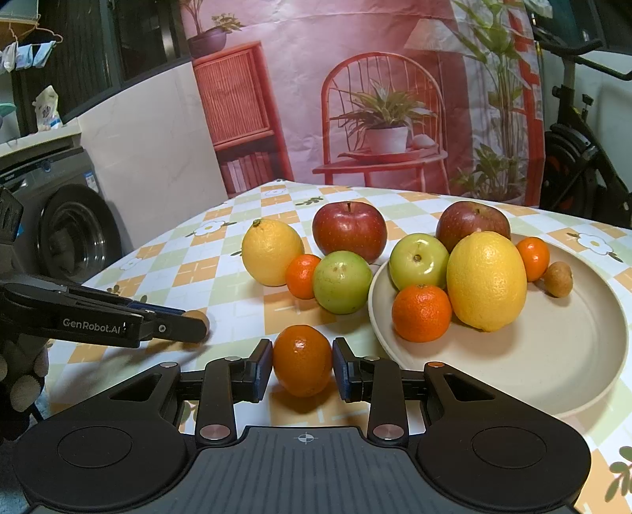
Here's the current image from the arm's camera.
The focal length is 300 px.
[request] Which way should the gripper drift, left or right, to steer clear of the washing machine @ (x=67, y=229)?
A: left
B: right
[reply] B
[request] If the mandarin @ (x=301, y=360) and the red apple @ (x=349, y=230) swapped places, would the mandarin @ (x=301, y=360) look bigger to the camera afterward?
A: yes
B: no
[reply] B
